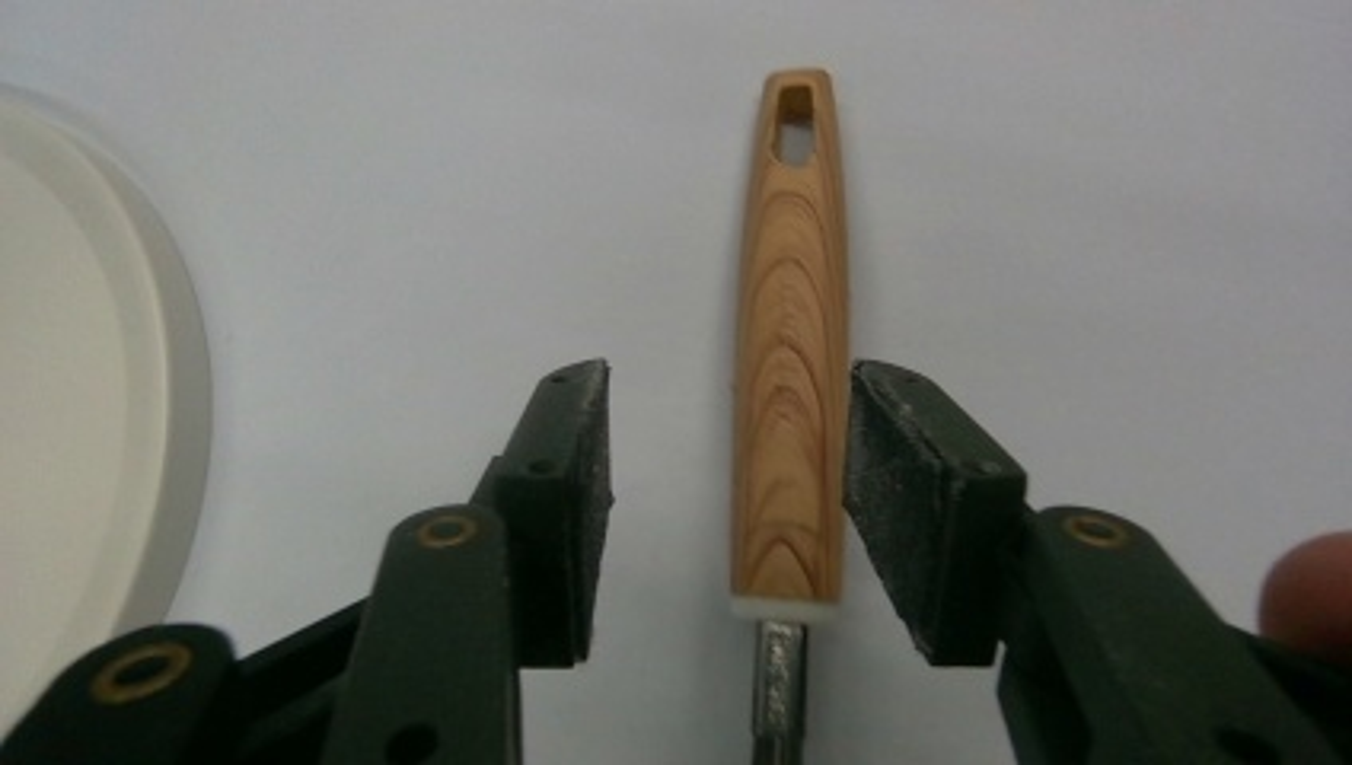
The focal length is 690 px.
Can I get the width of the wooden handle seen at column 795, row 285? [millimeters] I'd estimate 22 millimeters.
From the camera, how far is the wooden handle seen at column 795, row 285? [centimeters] The camera is 14.4 centimeters from the wooden handle seen at column 795, row 285.
